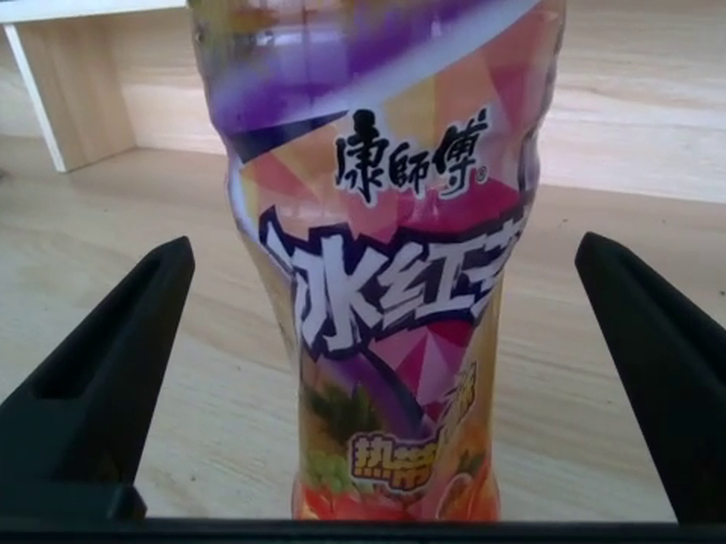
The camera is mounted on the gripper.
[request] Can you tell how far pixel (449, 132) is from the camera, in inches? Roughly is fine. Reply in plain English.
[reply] Along the camera's viewing axis, pixel (449, 132) is 3 in out.
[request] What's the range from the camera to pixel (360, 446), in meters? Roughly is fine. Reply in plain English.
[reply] In this image, the depth of pixel (360, 446) is roughly 0.11 m.
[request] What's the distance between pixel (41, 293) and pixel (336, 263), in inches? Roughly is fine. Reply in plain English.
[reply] The Euclidean distance from pixel (41, 293) to pixel (336, 263) measures 13 in.
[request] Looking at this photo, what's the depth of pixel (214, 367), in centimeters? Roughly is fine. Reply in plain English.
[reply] Measured from the camera, pixel (214, 367) is 25 cm away.
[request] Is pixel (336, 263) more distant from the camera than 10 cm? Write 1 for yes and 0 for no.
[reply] 0
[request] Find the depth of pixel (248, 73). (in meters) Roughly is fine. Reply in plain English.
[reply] From the lens, pixel (248, 73) is about 0.07 m away.
